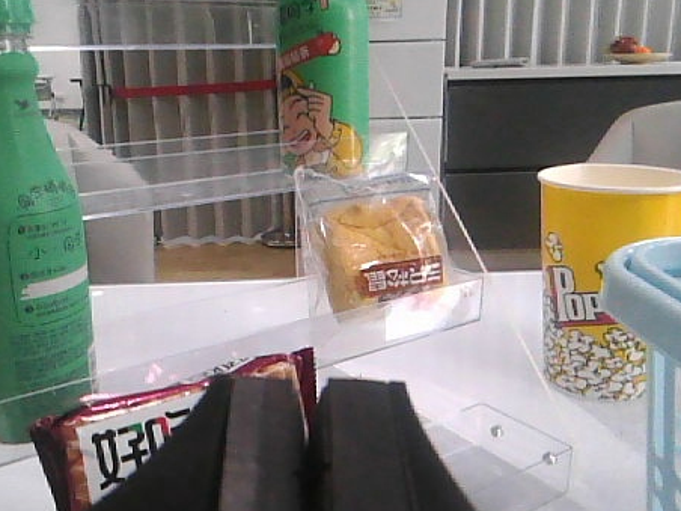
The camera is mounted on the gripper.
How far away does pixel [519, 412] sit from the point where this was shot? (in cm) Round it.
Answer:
~60 cm
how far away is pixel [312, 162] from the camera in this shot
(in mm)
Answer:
~509 mm
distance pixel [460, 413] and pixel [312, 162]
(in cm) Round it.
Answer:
~24 cm
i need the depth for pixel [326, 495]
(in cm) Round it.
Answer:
~8 cm
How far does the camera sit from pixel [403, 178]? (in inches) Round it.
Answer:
~20 in
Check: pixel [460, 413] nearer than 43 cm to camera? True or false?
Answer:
false
